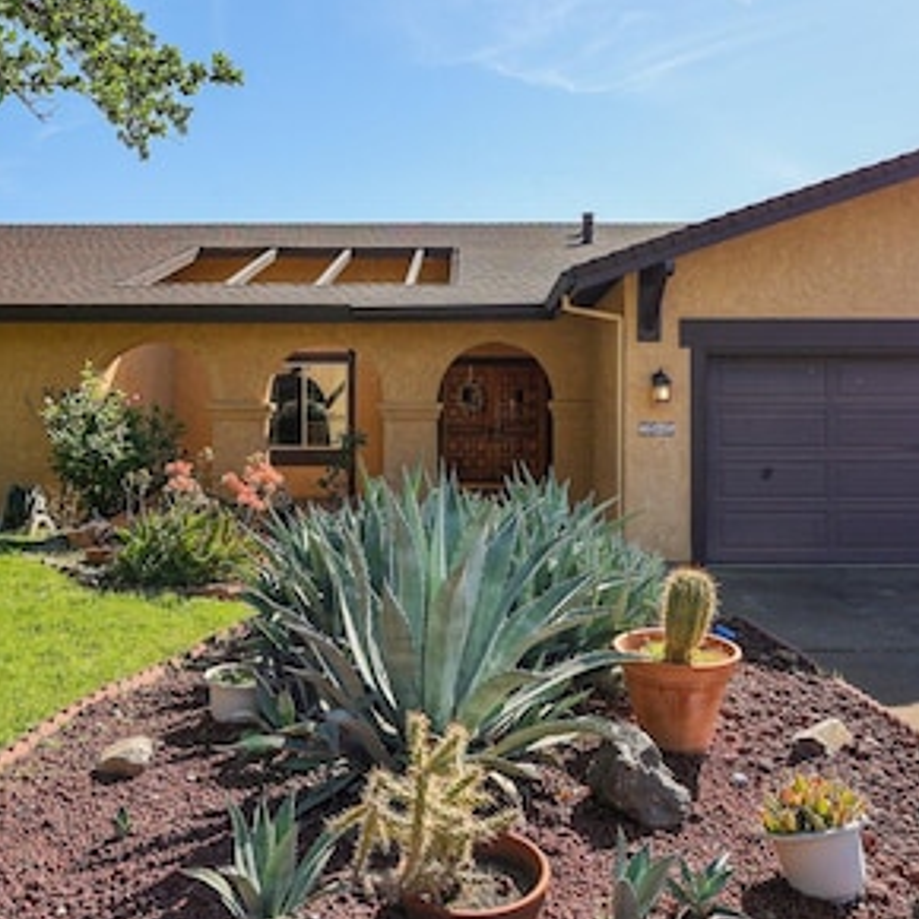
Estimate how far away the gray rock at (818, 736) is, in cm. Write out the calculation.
Opposite edges: (792, 755), (849, 728)
Actual size ≈ 27.0 cm
Apparent size = √((849 - 792)² + (755 - 728)²) = 63 px
Focal length ≈ 940 px
Depth = focal length · actual size / apparent size = 940 · 27.0 / 63 = 402.9 cm
